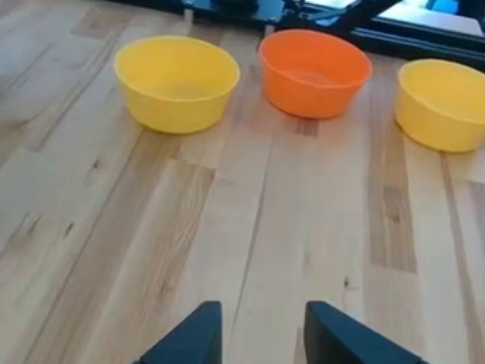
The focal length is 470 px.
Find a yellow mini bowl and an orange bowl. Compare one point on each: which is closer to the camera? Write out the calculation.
Yellow mini bowl: pixel (177, 71), depth ≈ 49.2 cm
Orange bowl: pixel (315, 67), depth ≈ 54.6 cm
Compare the depths: 49.2 < 54.6
Answer: yellow mini bowl
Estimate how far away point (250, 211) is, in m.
0.40
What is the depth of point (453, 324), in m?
0.34
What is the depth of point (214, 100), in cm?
42.7
